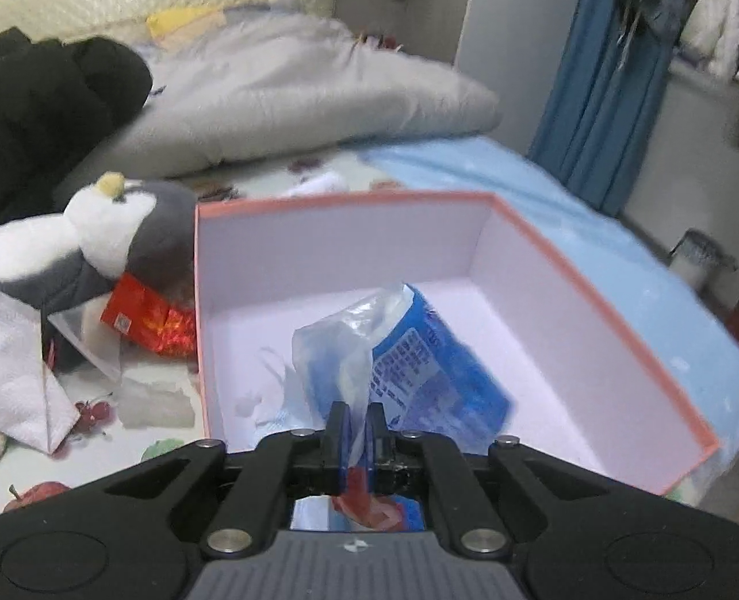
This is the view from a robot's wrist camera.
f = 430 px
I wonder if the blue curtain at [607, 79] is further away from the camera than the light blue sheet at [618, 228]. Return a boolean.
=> True
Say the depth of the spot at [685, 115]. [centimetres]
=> About 153.0 centimetres.
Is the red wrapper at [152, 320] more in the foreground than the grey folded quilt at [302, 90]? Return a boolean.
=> True
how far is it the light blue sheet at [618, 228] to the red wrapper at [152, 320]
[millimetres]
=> About 757 millimetres.
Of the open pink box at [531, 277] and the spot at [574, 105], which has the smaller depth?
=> The open pink box at [531, 277].
